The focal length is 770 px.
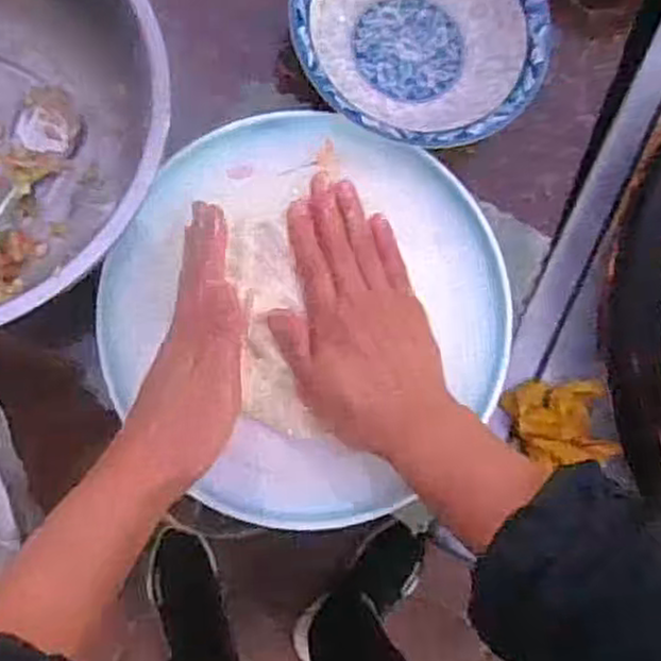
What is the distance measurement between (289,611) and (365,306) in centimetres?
99.9

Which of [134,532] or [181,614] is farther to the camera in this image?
[181,614]

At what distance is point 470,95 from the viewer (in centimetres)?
52.3

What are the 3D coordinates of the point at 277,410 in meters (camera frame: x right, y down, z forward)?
(-0.033, 0.049, 0.485)

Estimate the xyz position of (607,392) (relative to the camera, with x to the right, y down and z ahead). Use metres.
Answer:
(0.205, 0.045, 0.578)

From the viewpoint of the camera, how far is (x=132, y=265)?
0.470 m

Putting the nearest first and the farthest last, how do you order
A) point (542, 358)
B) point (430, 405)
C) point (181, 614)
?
point (430, 405) → point (542, 358) → point (181, 614)

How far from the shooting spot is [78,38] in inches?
19.35

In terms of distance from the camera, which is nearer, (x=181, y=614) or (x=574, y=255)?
(x=574, y=255)

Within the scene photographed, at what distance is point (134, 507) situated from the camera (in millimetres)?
363

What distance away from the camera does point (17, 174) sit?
0.489m

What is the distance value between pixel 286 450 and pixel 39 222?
216 millimetres

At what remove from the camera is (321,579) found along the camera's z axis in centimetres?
134.0

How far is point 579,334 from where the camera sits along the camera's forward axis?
582 mm

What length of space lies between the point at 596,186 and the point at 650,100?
8.5 centimetres

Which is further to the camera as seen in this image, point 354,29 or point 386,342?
point 354,29

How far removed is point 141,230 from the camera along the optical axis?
473 mm

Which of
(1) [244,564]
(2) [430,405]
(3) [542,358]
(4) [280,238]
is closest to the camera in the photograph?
(2) [430,405]

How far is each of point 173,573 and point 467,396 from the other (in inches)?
33.09

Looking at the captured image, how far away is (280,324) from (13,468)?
0.563 feet

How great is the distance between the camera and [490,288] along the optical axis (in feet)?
1.653

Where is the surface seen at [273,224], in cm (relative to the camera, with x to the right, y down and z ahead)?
(-3.7, -6.8, 48.9)

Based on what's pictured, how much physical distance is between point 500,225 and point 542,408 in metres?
0.135
